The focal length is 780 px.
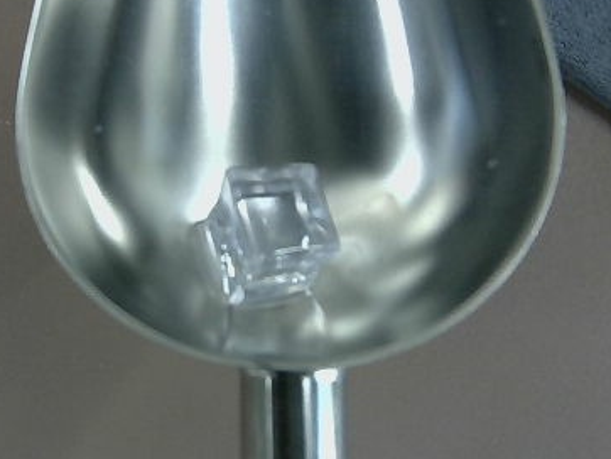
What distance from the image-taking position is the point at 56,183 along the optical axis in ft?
0.443

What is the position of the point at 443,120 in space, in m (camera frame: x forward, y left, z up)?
(0.146, -0.025, 0.020)

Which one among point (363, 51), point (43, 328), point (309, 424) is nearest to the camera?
point (309, 424)

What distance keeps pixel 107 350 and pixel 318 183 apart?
20.5cm

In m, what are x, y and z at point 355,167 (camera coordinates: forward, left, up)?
(0.142, -0.009, 0.011)

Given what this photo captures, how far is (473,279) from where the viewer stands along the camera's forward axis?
133 millimetres

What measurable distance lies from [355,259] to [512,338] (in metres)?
0.209

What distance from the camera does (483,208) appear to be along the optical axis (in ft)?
0.448

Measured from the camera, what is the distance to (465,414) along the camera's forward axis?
1.064ft

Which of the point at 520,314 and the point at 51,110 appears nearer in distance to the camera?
the point at 51,110

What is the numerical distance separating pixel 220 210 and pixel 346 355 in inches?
1.33

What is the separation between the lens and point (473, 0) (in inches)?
6.38

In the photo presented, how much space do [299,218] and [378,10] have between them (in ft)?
0.152

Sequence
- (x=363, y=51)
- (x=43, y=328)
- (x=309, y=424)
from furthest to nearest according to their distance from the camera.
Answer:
(x=43, y=328) > (x=363, y=51) > (x=309, y=424)

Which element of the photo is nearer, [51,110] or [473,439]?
[51,110]

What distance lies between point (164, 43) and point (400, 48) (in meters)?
0.045

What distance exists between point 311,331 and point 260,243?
1.8 cm

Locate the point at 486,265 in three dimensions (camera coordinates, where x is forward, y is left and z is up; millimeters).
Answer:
(134, -30, -6)

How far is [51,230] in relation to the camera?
0.437ft

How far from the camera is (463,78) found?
5.90 inches

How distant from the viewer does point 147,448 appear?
1.040ft

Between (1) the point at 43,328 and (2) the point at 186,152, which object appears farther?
(1) the point at 43,328

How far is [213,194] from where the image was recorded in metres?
0.141
